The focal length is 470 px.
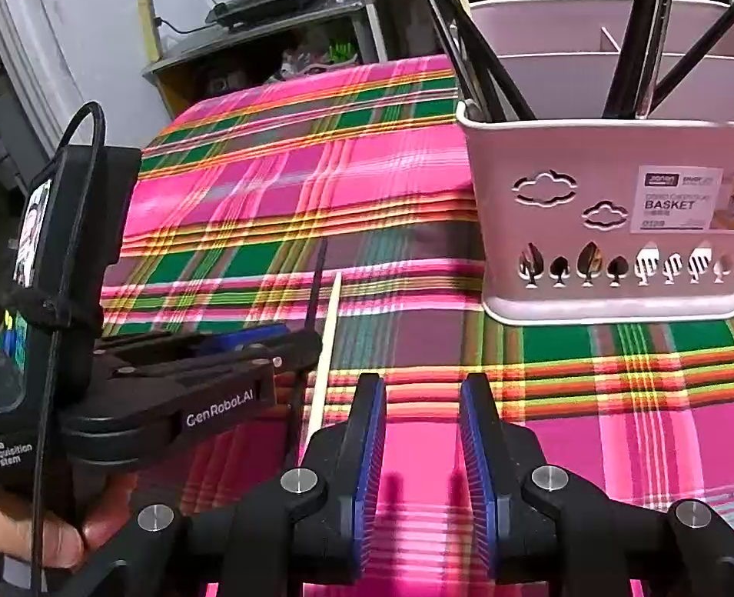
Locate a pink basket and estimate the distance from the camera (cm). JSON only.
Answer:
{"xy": [629, 217], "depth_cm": 17.5}

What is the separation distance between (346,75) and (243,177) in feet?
0.83

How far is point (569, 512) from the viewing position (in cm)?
6.9

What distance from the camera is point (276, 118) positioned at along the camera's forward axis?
1.725 feet

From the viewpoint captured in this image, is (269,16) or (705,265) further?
(269,16)

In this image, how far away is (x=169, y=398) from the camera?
0.454 feet

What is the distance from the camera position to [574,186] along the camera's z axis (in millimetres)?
173

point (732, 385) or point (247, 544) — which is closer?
point (247, 544)

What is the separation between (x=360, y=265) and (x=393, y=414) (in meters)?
0.11

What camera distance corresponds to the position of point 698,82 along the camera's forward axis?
0.16 m

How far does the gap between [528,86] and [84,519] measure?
25.2cm

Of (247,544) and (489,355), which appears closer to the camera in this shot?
(247,544)

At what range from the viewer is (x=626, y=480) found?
162mm

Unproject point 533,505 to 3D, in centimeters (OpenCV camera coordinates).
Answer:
(2.8, 3.7, 7.4)

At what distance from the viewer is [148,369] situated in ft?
0.54

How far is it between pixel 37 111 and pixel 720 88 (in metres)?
1.54

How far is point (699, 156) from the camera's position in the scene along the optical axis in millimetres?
144

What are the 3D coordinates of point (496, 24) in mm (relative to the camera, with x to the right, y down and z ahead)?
(65, -143, 211)
